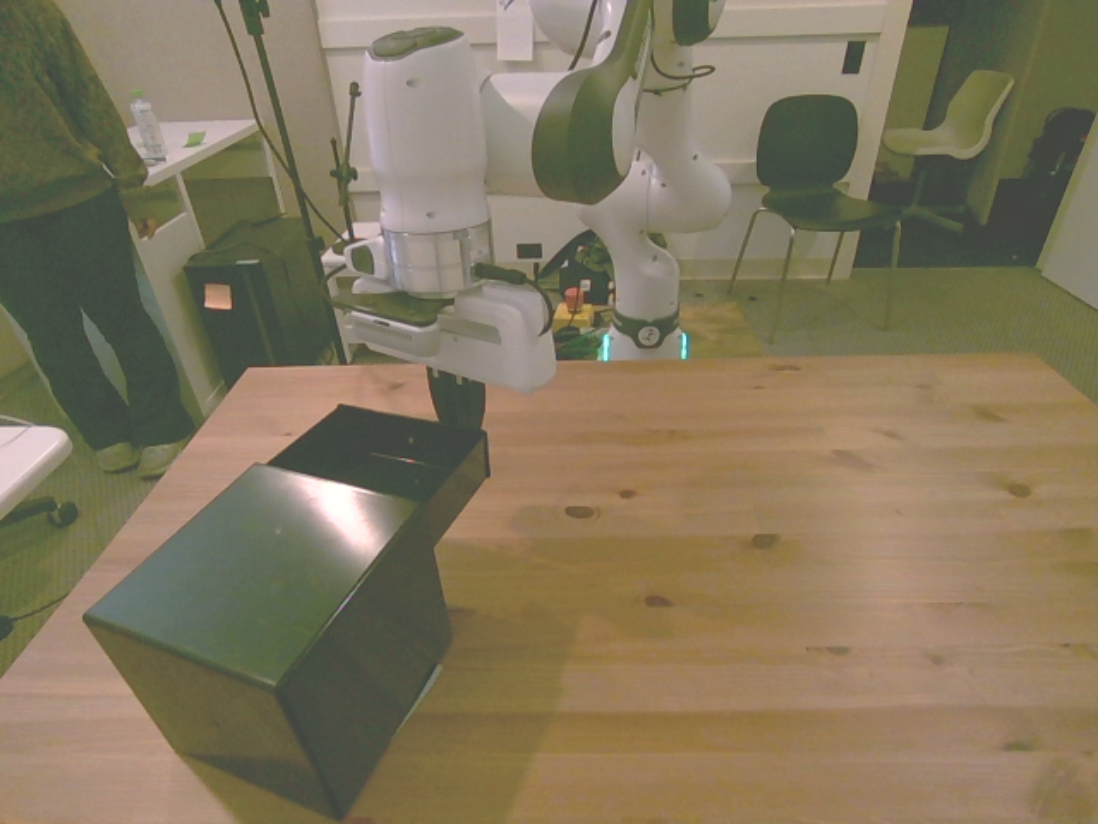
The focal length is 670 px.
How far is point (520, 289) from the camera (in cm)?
50.2
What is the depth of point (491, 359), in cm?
52.9
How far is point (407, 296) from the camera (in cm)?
54.3
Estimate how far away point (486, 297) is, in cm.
50.8
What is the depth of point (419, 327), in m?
0.56
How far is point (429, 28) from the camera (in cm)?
46.9
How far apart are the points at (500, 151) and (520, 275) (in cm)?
10.5
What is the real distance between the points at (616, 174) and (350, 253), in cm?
22.5
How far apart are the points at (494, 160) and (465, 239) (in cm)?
7.7
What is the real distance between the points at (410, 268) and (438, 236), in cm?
3.4
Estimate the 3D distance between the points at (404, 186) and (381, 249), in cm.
6.1
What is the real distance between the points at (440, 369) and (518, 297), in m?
0.12
